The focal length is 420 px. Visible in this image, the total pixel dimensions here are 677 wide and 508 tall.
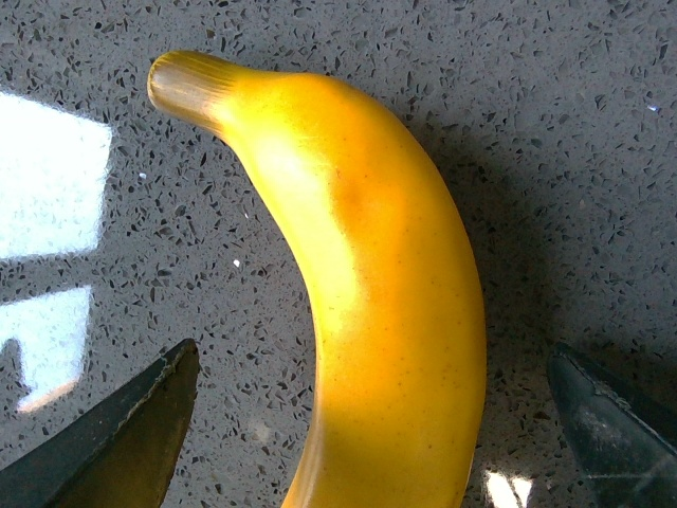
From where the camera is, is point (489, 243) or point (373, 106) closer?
point (373, 106)

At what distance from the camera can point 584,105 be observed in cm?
10.8

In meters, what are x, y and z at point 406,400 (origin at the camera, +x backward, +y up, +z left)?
(-0.081, -0.027, -0.013)

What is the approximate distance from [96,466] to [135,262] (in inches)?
2.85

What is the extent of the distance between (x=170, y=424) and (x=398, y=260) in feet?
0.18

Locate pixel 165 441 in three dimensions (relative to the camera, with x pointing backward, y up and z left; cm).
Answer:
(-8.3, -3.6, 3.4)

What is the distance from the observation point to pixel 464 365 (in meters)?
0.08

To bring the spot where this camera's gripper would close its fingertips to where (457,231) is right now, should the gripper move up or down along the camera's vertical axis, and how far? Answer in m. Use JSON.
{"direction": "up", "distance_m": 0.028}

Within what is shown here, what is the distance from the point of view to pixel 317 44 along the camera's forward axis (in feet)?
0.37

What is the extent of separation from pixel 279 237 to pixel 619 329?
3.78 inches

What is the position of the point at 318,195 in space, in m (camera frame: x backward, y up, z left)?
(-0.083, 0.013, 0.004)

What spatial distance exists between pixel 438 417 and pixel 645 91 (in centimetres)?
9.8

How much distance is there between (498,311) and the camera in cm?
11.5

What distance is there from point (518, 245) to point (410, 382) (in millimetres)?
55

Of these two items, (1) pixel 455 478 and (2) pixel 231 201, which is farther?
(2) pixel 231 201

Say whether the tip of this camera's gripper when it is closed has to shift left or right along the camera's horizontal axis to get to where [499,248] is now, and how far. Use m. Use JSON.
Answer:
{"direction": "right", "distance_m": 0.036}

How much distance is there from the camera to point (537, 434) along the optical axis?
118 mm

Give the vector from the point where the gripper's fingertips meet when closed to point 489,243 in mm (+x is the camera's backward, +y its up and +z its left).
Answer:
(-13, 27, -33)

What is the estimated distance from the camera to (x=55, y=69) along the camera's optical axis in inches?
4.77

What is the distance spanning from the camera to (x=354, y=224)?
81 mm

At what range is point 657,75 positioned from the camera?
0.11m

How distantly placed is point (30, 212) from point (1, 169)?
0.01 metres

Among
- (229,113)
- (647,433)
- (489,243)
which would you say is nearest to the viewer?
(647,433)

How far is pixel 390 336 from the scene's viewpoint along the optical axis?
81 mm

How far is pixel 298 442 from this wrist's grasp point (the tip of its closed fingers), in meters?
0.04

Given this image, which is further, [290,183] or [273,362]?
[273,362]

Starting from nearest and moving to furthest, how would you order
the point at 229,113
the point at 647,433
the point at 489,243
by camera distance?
the point at 647,433 → the point at 229,113 → the point at 489,243
